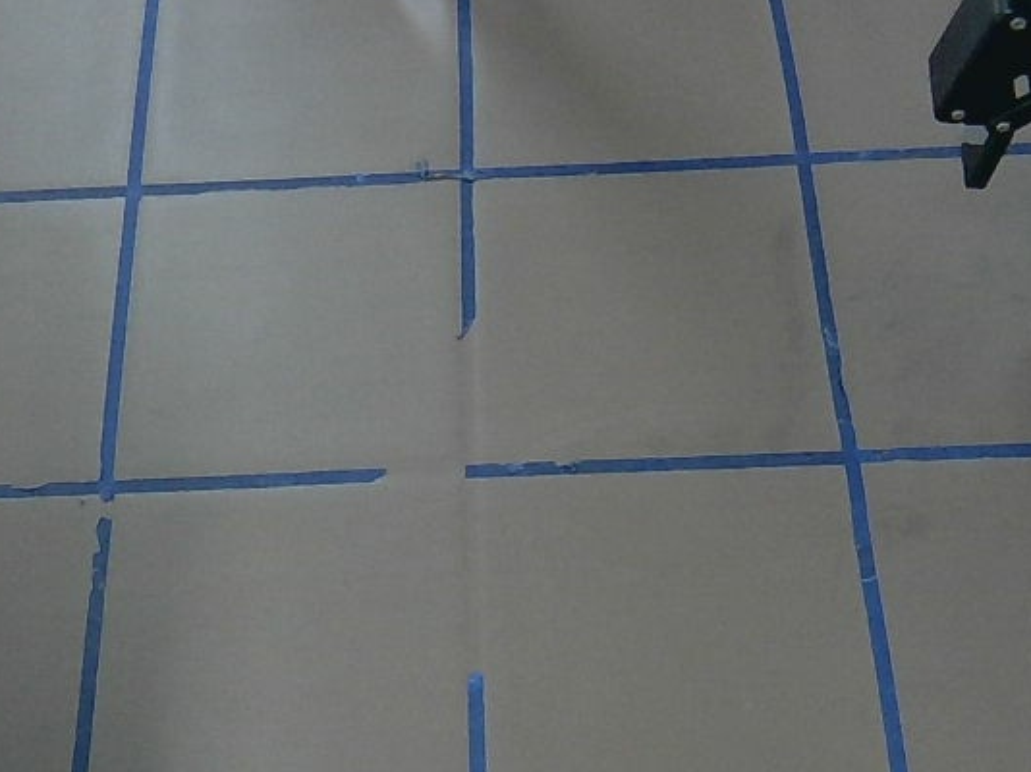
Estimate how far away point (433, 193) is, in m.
0.98
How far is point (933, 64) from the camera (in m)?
0.49
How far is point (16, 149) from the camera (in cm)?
102.1
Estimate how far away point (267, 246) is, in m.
0.97
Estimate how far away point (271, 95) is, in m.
1.03
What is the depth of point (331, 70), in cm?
103.2
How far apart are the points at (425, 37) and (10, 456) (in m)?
0.45
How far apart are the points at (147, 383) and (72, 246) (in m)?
0.14
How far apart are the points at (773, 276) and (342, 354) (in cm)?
30.3
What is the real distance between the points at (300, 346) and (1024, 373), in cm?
48.6
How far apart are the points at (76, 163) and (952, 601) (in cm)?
68.8
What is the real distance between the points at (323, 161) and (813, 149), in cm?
35.8
